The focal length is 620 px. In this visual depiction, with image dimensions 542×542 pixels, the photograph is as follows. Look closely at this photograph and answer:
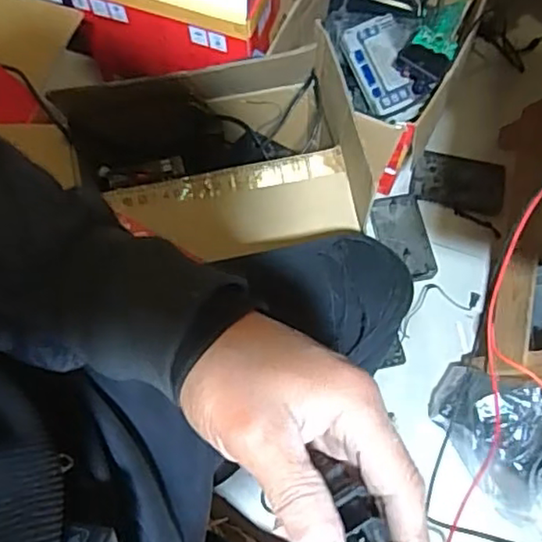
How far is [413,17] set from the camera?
1066mm

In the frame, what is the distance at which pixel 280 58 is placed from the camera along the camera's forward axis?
707mm

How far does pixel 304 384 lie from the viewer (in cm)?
26.5

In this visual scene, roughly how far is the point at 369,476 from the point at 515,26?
1.19m

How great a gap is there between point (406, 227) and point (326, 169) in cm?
34.8

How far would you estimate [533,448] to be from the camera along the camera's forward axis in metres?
0.82

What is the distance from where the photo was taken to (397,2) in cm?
107.8

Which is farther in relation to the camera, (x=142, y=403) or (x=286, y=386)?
(x=142, y=403)

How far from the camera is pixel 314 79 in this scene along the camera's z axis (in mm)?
769

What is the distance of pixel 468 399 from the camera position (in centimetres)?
84.9

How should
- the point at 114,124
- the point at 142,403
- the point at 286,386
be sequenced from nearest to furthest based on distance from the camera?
the point at 286,386 < the point at 142,403 < the point at 114,124

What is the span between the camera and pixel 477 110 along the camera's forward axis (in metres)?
1.13

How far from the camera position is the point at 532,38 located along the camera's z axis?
1.20 m

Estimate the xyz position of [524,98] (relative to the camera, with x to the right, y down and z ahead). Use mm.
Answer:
(448, -301, 1085)

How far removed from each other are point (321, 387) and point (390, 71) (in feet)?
2.64

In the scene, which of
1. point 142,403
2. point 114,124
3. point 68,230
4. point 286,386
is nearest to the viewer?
point 286,386

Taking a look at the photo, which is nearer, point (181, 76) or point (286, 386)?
point (286, 386)

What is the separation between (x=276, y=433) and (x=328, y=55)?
548 mm

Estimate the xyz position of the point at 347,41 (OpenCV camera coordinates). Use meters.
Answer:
(0.124, -0.359, 0.988)

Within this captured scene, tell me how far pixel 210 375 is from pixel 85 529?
17.2 centimetres

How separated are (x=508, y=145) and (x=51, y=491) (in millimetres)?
958

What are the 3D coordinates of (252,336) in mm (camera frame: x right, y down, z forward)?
(-8, 30, 279)

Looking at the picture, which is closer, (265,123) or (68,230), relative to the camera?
(68,230)
